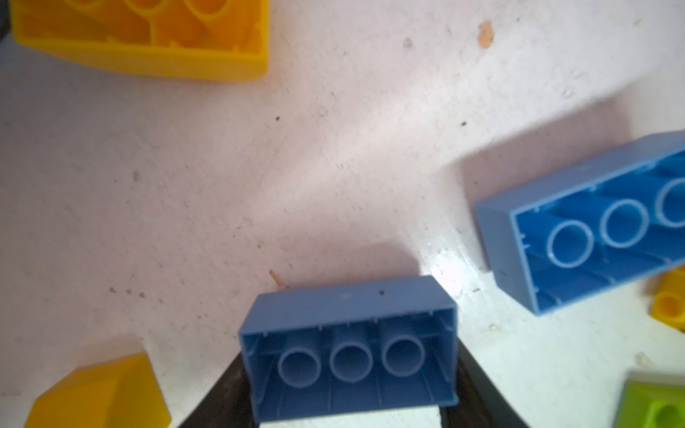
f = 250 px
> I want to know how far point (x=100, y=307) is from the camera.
97 millimetres
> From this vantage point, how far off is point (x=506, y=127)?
87 millimetres
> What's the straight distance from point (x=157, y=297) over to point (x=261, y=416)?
60 millimetres
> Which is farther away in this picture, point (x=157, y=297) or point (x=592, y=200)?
point (x=157, y=297)
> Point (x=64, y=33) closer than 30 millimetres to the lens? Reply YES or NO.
NO
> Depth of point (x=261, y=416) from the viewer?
72 millimetres
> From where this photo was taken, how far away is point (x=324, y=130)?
87 millimetres
